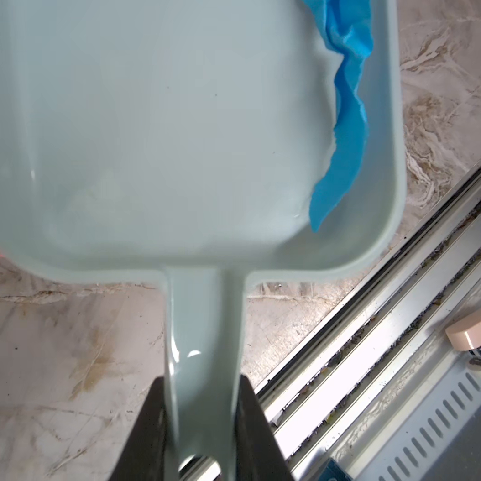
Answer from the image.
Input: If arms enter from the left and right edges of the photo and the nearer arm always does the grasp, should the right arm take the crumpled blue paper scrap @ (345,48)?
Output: yes
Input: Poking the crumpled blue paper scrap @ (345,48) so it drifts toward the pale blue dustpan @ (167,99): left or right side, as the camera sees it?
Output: right
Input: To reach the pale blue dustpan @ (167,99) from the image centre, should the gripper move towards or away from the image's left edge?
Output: towards
